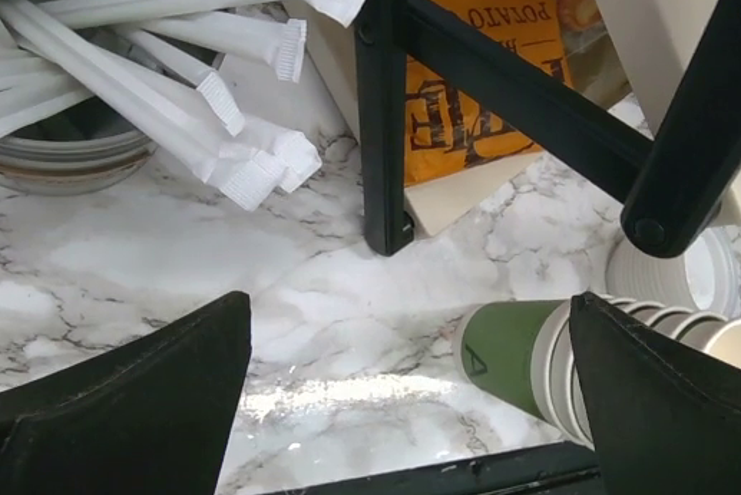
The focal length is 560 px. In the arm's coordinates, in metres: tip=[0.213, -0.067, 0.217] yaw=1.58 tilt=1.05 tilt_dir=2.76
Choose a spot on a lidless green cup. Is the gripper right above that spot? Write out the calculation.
Lidless green cup: pixel (505, 339)
Where the gripper would land: (223, 283)
Error right in the picture ≈ 0.153 m
Error up in the picture ≈ -0.035 m
Picture right, in the arm's axes = (cos(yaw), sin(yaw)) = (cos(1.58), sin(1.58)) = (-0.009, 1.000)
Picture up, in the arm's axes = (-sin(yaw), cos(yaw)) = (-1.000, -0.009)
Move = error right × picture right + error up × picture up = 0.153 × (-0.009, 1.000) + (-0.035) × (-1.000, -0.009) = (0.034, 0.153) m
Goal = tip + move = (0.213, -0.067) + (0.034, 0.153) = (0.247, 0.086) m
Length of the move = √(0.034² + 0.153²) = 0.157 m
Lined up (within 0.02 m)? 0.157 ≥ 0.02, so no
